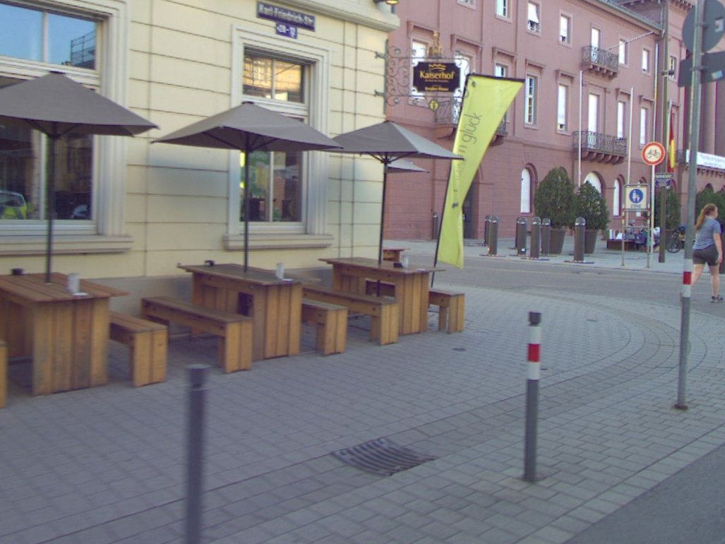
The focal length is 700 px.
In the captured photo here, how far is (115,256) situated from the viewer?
7284mm

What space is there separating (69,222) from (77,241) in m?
0.34

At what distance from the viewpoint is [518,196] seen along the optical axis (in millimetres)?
37696

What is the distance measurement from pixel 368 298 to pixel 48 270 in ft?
15.6

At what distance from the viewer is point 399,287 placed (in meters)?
8.19

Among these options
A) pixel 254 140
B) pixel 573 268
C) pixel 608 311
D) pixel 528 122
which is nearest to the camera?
pixel 254 140

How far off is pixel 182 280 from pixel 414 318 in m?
2.74

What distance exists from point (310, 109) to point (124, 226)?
10.2 feet

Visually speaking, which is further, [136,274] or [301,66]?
[301,66]

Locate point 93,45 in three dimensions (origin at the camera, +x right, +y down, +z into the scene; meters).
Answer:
(-2.84, -2.30, 7.11)

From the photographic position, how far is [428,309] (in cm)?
856

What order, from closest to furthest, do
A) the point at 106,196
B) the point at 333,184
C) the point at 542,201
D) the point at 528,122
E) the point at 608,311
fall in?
the point at 106,196, the point at 333,184, the point at 608,311, the point at 542,201, the point at 528,122

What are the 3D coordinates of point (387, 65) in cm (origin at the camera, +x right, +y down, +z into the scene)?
(36, -288, 1000)

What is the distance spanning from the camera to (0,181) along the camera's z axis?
15268 millimetres

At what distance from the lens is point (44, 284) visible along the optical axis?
5721 mm

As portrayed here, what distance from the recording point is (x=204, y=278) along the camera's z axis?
294 inches

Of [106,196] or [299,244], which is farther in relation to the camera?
[299,244]

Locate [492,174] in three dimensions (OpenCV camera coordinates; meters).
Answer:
(6.55, -4.80, 35.62)

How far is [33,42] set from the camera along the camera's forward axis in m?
6.67

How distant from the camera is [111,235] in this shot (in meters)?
7.20

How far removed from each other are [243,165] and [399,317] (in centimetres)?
264

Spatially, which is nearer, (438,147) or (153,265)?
(153,265)

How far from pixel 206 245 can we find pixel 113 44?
2.36 m
